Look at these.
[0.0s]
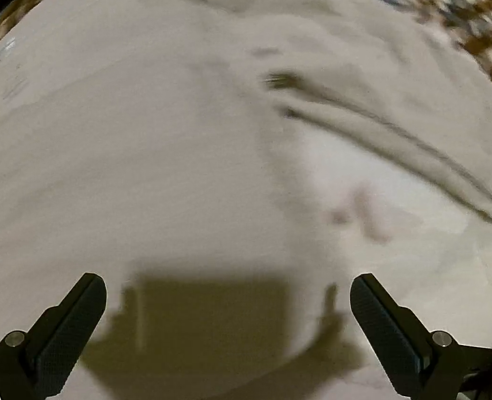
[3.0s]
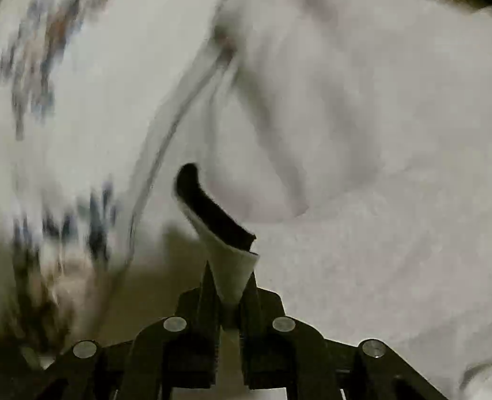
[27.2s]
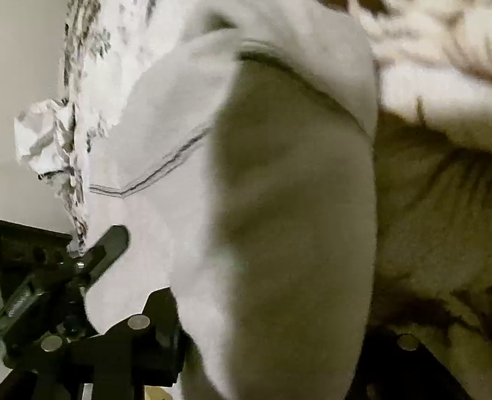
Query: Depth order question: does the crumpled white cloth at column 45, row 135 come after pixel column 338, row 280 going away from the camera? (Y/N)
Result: Y.
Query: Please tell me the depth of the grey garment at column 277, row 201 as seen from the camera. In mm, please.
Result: 85
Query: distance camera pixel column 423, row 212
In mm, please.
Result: 105
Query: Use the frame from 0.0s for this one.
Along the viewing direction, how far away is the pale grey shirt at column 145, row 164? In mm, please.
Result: 158
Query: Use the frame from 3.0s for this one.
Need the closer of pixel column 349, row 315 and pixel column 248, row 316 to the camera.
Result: pixel column 248, row 316
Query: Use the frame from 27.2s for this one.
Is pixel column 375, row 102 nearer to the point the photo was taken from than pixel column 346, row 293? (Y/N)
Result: N.
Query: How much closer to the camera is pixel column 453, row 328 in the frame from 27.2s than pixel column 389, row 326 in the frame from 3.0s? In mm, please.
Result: 51
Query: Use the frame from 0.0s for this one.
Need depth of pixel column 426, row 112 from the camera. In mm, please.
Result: 170
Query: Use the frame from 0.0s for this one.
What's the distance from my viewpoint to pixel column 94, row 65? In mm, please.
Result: 156
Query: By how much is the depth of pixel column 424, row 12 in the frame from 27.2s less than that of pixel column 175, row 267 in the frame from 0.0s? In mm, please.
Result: 74
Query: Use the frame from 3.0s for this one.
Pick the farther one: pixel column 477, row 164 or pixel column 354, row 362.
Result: pixel column 477, row 164
